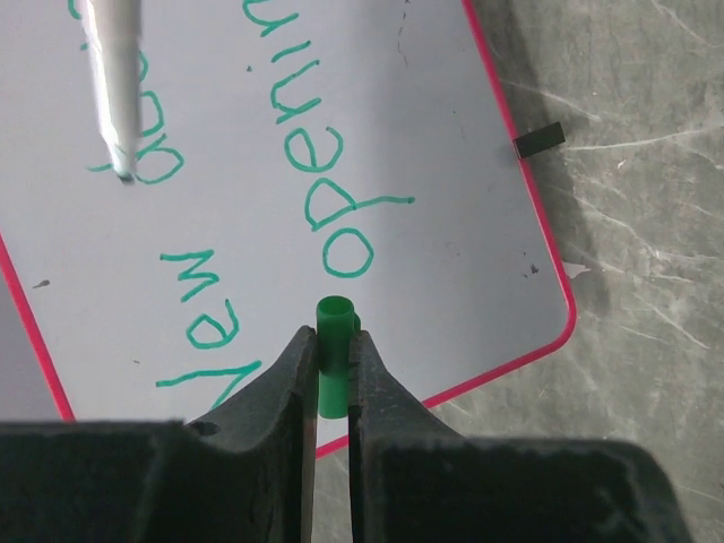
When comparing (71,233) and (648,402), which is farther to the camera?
(648,402)

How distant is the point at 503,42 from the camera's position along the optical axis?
0.323 metres

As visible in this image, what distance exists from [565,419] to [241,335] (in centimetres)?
25.1

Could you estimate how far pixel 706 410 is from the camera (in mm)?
306

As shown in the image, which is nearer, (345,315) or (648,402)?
(345,315)

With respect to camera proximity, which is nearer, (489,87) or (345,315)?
(345,315)

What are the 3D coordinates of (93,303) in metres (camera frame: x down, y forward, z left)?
(0.017, 0.255, 0.142)

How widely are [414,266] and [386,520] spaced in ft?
0.865

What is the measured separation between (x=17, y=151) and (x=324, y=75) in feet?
0.551

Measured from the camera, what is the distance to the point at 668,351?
1.021ft

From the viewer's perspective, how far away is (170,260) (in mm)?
264

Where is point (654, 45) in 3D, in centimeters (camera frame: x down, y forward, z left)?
(-12.8, 27.4, -16.5)

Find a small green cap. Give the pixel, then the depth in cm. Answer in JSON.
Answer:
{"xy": [334, 328], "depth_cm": 13.2}

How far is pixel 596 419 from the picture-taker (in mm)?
352

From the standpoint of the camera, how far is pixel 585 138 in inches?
12.16

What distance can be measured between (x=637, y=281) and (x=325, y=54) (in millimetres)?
240

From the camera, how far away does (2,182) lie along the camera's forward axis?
248 mm

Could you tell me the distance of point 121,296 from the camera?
0.848ft
